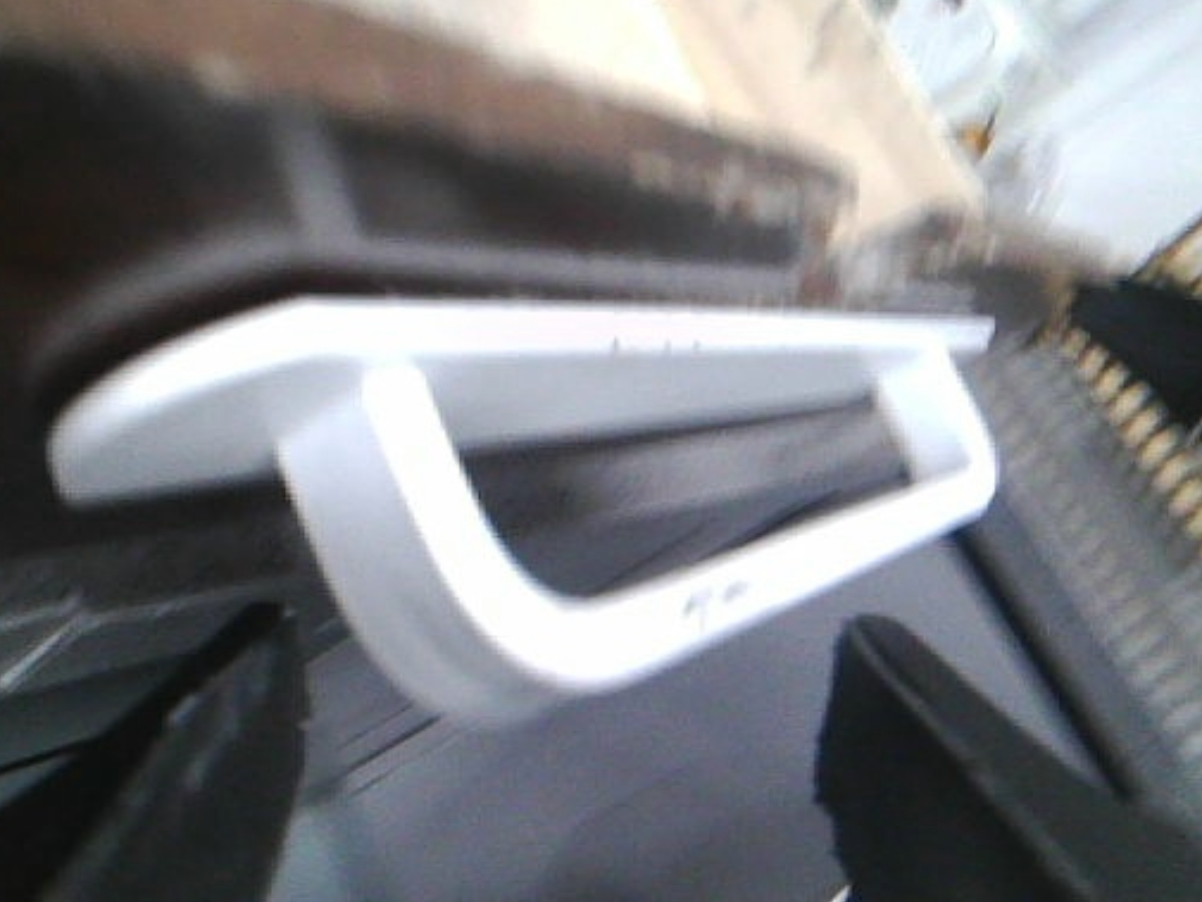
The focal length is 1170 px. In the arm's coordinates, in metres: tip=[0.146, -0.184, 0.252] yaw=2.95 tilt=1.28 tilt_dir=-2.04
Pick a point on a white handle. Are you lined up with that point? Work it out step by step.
White handle: at (341, 393)
Spot straight below the gripper: (573, 693)
Offset right in the picture ≈ -0.038 m
Offset up in the picture ≈ 0.007 m
Picture right, in the arm's axes = (cos(yaw), sin(yaw)) = (cos(2.95), sin(2.95)) = (-0.982, 0.190)
Picture up, in the arm's axes = (-sin(yaw), cos(yaw)) = (-0.190, -0.982)
Move = offset right × picture right + offset up × picture up = -0.038 × (-0.982, 0.190) + 0.007 × (-0.190, -0.982) = (0.036, -0.014) m
Target = tip + move = (0.146, -0.184) + (0.036, -0.014) = (0.182, -0.198) m
Distance to move = √(0.036² + (-0.014)²) = 0.039 m
Lined up (within 0.02 m)? 0.039 ≥ 0.02, so no
